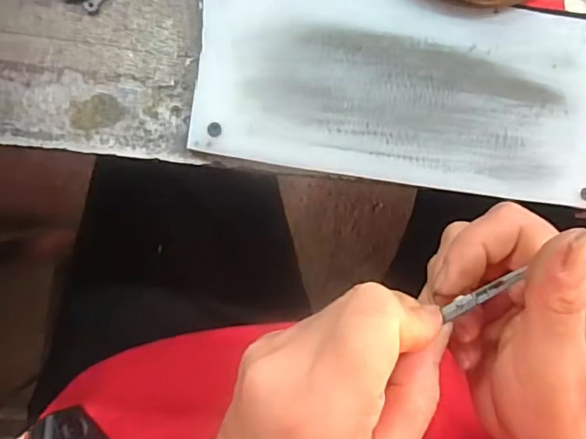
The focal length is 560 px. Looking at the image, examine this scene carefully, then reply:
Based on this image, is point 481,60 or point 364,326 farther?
point 481,60

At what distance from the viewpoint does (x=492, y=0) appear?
0.248 m

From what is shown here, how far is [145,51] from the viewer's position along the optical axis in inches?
10.23

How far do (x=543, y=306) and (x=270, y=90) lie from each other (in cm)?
14.5

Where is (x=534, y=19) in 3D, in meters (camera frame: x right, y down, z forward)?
(0.120, -0.100, 0.259)

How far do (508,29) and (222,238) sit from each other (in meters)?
0.259

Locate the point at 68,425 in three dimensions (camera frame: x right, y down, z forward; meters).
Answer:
(-0.092, 0.085, 0.259)

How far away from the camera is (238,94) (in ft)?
0.829

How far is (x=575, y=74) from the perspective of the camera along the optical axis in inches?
10.21

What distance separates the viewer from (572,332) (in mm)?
200

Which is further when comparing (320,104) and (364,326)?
(320,104)

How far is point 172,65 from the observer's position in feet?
0.854

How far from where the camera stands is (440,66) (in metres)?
0.258

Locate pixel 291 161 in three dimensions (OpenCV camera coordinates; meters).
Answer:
(0.000, -0.028, 0.259)

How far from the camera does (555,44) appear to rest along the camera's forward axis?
26.0 centimetres

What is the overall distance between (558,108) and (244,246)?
0.255 meters

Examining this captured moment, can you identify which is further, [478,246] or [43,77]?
[43,77]

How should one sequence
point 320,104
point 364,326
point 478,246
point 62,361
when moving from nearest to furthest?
1. point 364,326
2. point 478,246
3. point 320,104
4. point 62,361

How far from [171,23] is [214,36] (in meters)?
0.024

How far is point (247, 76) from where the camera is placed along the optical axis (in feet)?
0.828

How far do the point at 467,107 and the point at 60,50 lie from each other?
0.623ft

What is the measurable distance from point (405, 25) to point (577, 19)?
0.090 m

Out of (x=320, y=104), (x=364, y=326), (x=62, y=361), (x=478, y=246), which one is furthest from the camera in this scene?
(x=62, y=361)
